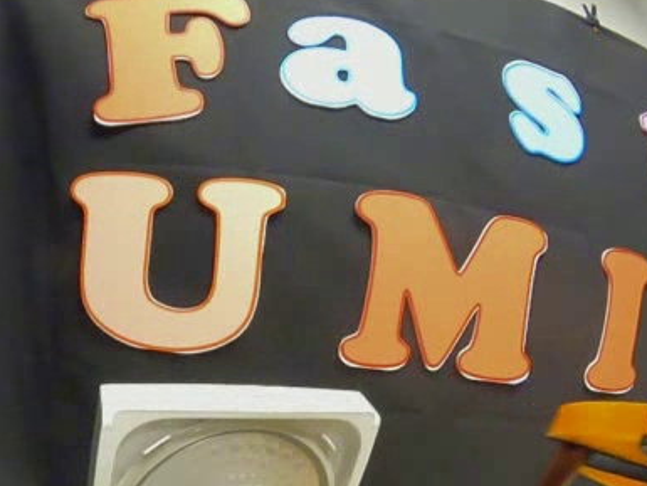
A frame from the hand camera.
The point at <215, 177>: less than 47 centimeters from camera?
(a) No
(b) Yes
a
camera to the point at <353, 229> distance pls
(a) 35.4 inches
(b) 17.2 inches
a
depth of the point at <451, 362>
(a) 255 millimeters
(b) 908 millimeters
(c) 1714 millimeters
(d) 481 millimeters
b
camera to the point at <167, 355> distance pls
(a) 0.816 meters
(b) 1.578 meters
a
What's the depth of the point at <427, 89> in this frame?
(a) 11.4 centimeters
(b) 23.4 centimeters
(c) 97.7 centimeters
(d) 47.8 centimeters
c
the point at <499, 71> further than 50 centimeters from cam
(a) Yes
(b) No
a
